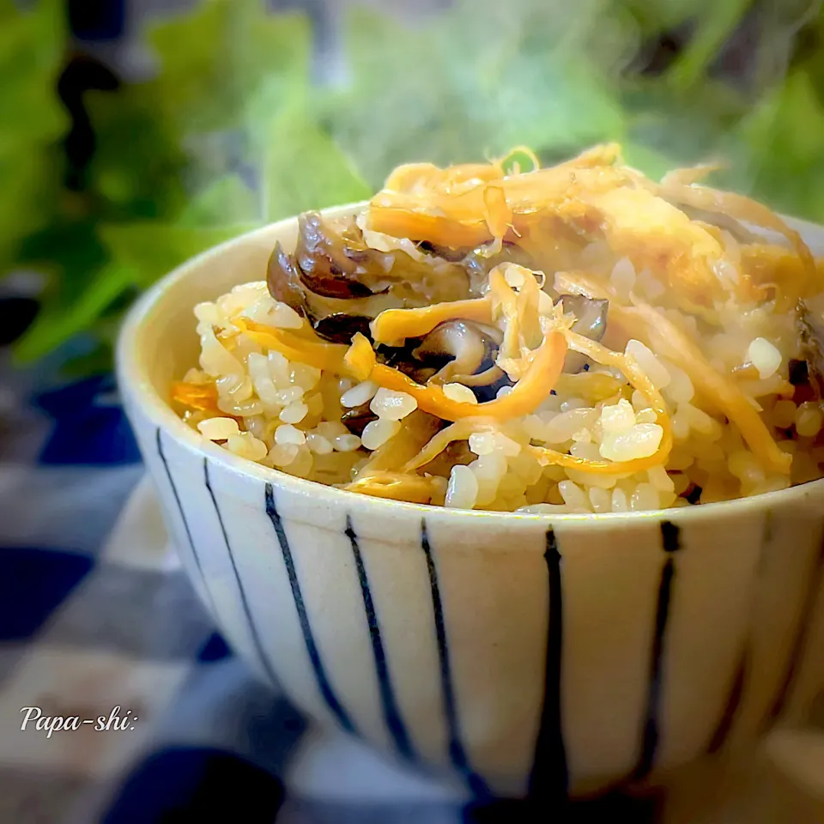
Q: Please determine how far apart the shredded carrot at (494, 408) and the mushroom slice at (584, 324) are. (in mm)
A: 20
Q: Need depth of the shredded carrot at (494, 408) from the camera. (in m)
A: 0.194
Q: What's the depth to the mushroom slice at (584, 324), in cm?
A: 20.1
